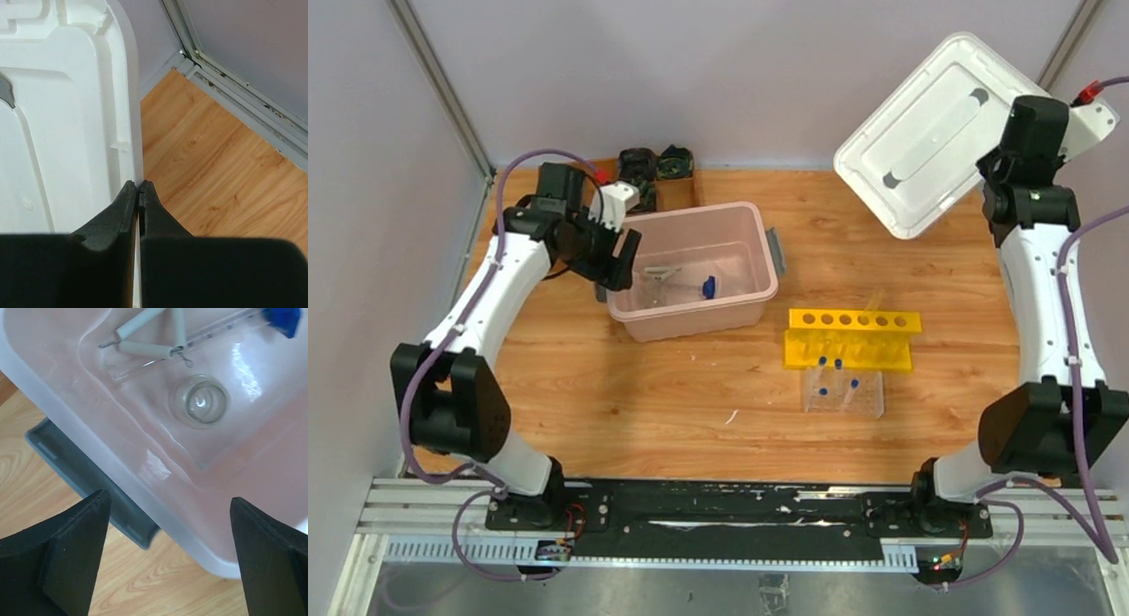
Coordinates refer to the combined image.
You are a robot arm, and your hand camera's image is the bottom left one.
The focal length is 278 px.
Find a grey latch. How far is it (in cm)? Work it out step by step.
Location: (86, 480)
Endpoints: (33, 427), (151, 542)
Apparent size = √((151 − 33)² + (542 − 427)²) = 165 px
Physical size ≈ 10.1 cm
Depth = focal length × physical size / apparent size = 278 × 10.1 / 165 = 17.0 cm
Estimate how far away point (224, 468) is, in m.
0.294
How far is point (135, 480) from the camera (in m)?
0.150
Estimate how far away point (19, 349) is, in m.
0.134
